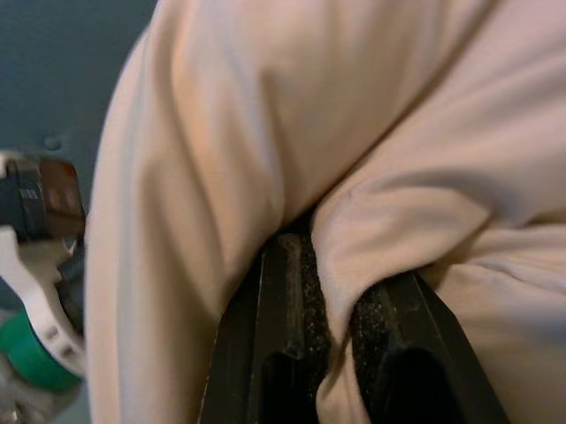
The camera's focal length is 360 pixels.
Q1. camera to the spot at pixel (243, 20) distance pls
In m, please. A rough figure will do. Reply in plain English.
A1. 0.07 meters.

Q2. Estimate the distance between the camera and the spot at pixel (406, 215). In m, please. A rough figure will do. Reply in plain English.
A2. It's roughly 0.07 meters from the lens.

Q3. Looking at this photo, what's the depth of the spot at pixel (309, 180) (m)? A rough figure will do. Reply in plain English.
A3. I'd estimate 0.08 meters.

